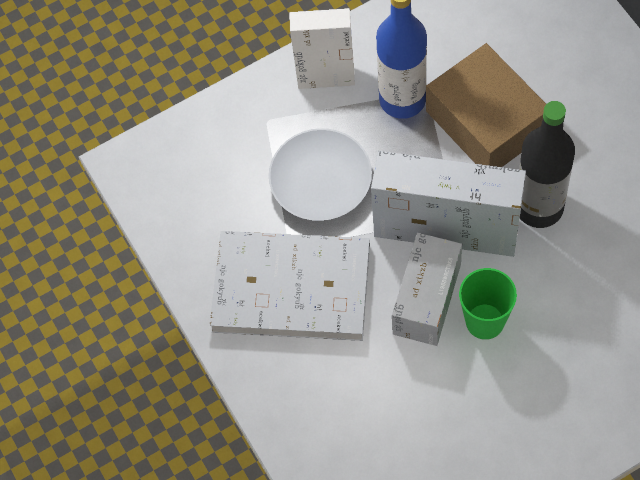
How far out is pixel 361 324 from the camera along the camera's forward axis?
2.30m

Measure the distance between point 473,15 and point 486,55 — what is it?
0.499 ft

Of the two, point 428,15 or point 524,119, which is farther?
point 428,15

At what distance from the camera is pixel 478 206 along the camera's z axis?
7.313ft

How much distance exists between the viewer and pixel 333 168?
2.44m

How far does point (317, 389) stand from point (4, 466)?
96.6cm

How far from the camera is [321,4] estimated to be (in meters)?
3.41

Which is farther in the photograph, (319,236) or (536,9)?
(536,9)

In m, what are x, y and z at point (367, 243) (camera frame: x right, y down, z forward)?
(0.072, 0.005, 2.357)

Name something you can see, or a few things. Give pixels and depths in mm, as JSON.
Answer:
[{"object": "bottle", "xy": [546, 169], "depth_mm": 2211}, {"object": "box", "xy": [322, 48], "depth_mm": 2401}]

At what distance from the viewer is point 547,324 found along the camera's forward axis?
231.7cm

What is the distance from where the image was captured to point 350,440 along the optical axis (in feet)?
7.42

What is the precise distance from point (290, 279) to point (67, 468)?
2.905 ft

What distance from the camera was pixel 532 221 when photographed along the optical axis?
2368 millimetres

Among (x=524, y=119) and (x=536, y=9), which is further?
(x=536, y=9)

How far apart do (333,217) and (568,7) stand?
54.7cm

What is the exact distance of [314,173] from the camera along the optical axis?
96.08 inches

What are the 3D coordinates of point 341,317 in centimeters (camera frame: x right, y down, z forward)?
(3.2, 11.5, 231.0)
